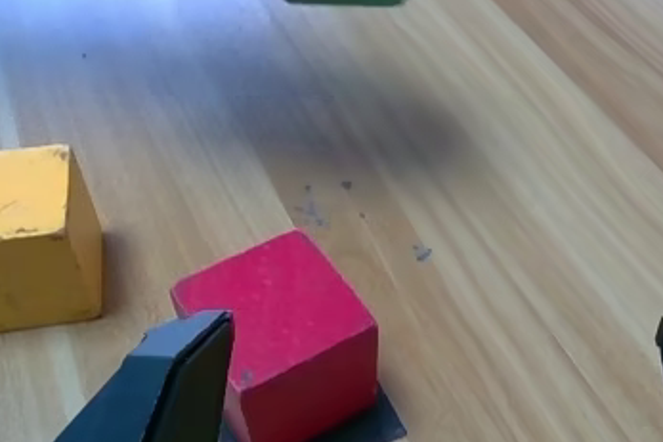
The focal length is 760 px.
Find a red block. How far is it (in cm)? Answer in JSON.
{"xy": [302, 372], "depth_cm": 19.1}
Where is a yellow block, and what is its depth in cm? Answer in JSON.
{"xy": [8, 228], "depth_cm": 21.3}
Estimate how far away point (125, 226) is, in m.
0.268
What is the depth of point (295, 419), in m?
0.203
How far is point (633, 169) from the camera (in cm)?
28.9
